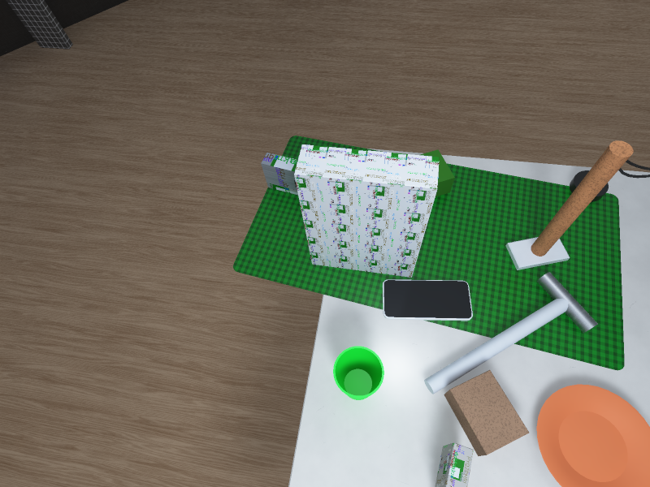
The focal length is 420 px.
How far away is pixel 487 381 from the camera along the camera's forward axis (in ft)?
2.06

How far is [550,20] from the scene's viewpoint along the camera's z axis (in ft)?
7.59

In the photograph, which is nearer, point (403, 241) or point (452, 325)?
point (403, 241)

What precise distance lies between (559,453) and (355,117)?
1720mm

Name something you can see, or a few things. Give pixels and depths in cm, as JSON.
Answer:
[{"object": "phone", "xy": [426, 299], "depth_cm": 74.0}, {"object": "box", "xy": [366, 207], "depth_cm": 59.6}, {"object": "cup", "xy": [358, 372], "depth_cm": 69.1}, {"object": "plate", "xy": [594, 439], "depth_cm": 62.2}]

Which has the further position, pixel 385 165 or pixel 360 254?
pixel 360 254

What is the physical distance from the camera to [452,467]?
547 mm

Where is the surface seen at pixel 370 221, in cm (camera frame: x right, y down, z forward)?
(6.8, -3.3, 62.9)

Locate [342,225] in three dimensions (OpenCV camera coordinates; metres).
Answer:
(0.027, -0.029, 0.651)

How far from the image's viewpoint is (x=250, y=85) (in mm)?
2205

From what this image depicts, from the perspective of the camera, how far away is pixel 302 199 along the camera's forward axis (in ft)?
1.99

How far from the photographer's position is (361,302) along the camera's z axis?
75.4cm

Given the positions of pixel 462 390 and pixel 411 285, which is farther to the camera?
pixel 411 285

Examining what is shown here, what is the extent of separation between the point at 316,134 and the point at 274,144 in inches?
8.26

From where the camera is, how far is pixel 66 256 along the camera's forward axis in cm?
176.0

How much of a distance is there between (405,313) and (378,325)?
52 mm

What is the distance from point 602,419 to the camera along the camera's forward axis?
63.5 centimetres

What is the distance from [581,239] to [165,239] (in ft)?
5.00
